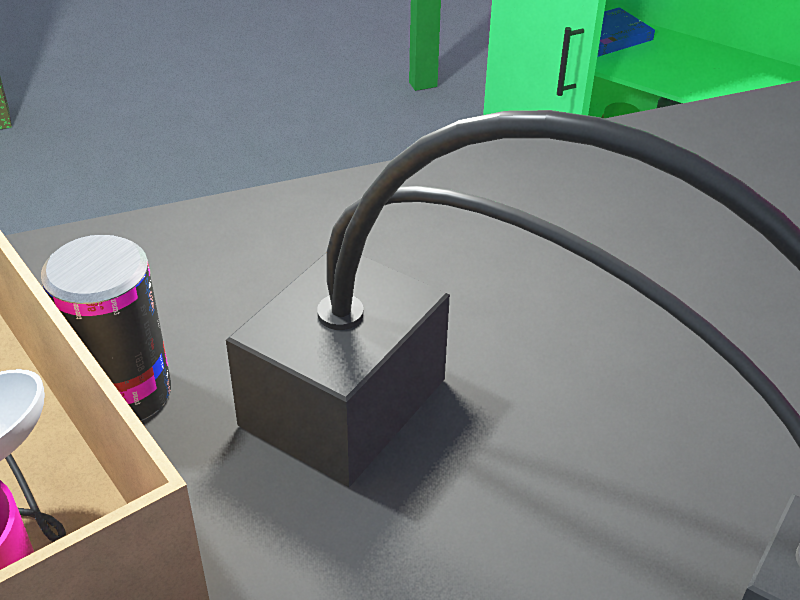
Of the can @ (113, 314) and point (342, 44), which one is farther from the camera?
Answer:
point (342, 44)
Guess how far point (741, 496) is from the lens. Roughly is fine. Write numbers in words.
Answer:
six hundred eighty millimetres
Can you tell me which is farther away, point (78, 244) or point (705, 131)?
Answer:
point (705, 131)
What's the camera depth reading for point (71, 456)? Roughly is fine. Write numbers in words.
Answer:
six hundred ninety-three millimetres
